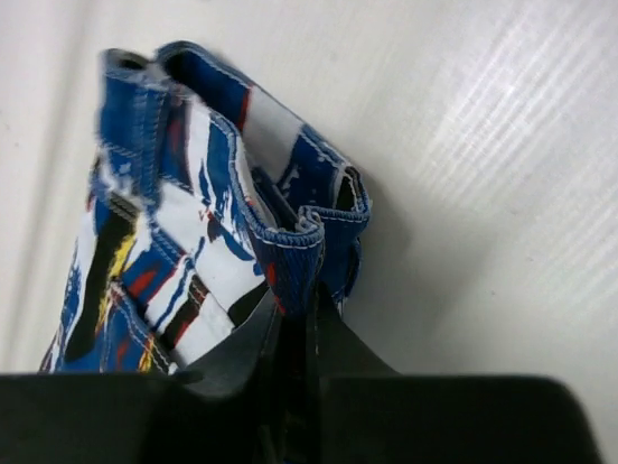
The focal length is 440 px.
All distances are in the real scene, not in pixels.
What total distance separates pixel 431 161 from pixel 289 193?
0.184 ft

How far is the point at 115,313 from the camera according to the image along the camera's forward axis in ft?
0.756

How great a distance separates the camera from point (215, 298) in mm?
182

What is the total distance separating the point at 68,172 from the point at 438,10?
0.961 ft

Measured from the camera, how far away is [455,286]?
15.6 centimetres

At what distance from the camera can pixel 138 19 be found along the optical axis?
0.264 meters

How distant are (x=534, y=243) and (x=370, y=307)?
2.65 inches

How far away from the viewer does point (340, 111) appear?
181mm

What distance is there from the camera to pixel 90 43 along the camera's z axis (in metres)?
0.301

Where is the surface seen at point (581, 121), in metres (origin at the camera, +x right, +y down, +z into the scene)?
(0.080, -0.033, 0.128)

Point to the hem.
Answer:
[292,232]

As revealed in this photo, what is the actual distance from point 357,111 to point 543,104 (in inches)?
2.67

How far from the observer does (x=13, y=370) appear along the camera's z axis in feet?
1.462

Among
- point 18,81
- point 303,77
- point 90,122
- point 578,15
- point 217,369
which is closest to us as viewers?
point 217,369

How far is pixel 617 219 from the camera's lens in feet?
0.407

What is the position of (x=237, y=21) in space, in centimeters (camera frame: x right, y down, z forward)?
(-3.4, -10.1, 21.3)

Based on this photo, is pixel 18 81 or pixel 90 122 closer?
pixel 90 122

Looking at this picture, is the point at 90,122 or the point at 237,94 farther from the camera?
the point at 90,122
